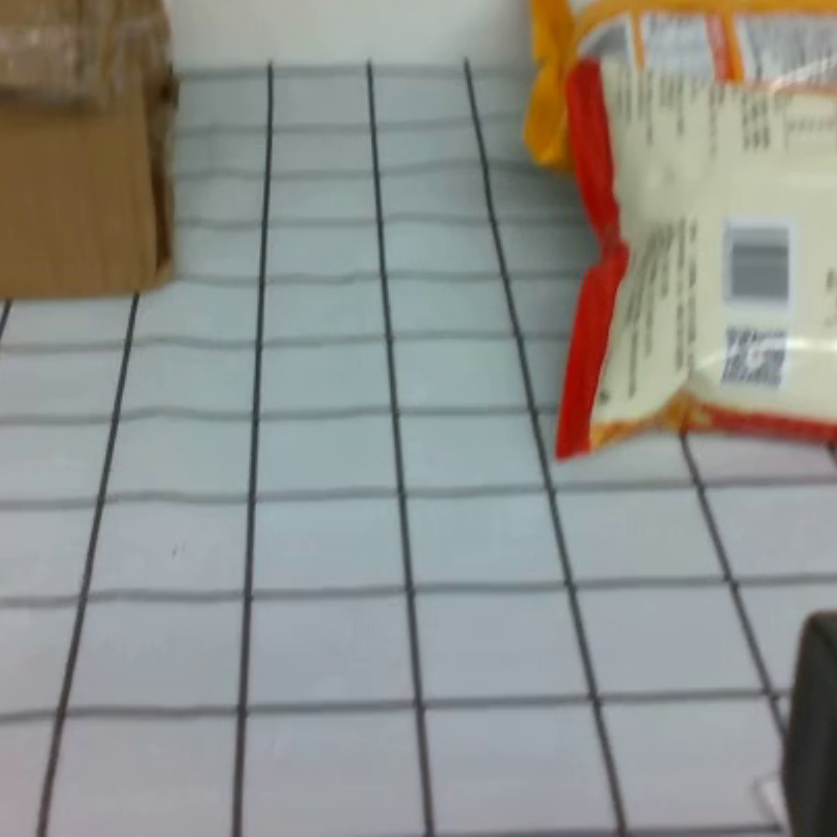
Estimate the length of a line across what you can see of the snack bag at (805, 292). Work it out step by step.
True size ≈ 11.7 cm
Endpoints: (804, 437), (807, 94)
Size in the image = √((807 − 804)² + (437 − 94)²) = 343 px
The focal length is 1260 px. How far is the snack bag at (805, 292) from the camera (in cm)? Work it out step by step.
Depth = focal length × true size / size in the image = 1260 × 11.7 / 343 = 43.0 cm
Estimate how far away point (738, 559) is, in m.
0.400
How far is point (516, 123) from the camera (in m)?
0.593
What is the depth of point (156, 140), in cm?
47.2
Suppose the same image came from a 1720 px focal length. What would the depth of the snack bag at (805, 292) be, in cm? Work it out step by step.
Depth = focal length × true size / size in the image = 1720 × 11.7 / 343 = 58.7 cm
